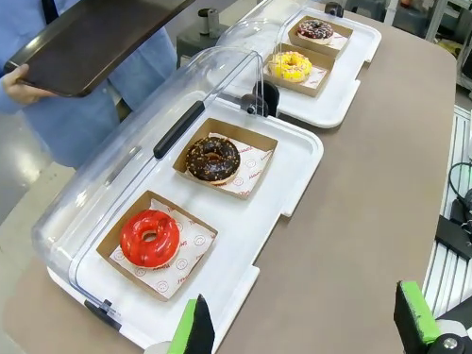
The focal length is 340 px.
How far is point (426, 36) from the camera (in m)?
2.11
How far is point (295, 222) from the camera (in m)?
0.55
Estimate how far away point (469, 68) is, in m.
2.11
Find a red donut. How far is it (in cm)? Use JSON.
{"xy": [150, 236], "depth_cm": 50.1}
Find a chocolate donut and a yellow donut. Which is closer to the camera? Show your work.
Chocolate donut: pixel (212, 158), depth ≈ 57.4 cm
Yellow donut: pixel (289, 66), depth ≈ 71.8 cm
Compare the depths: 57.4 < 71.8
Closer: chocolate donut
